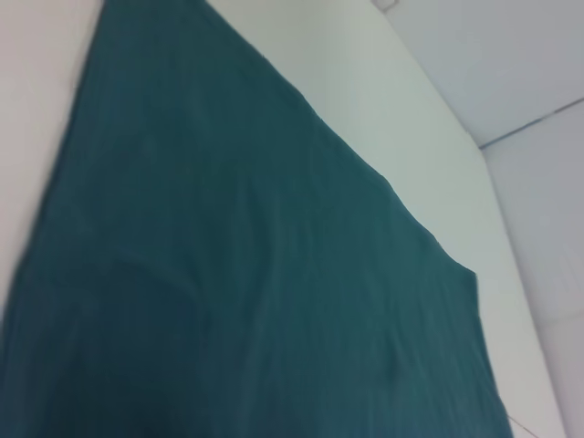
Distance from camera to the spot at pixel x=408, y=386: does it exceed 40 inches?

Nope.

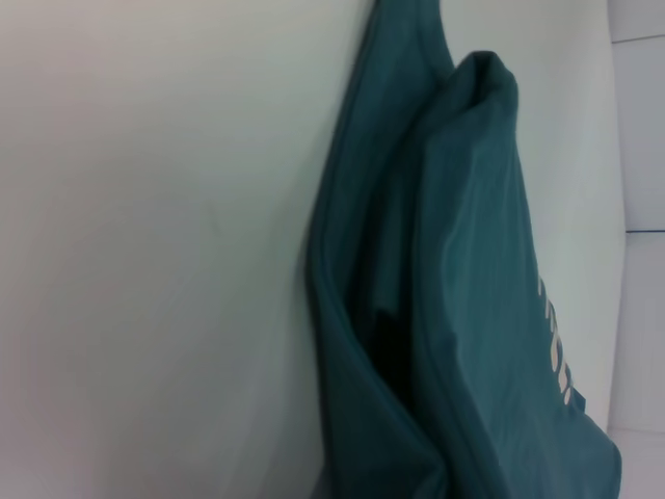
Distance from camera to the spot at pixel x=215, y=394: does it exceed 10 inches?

Nope.

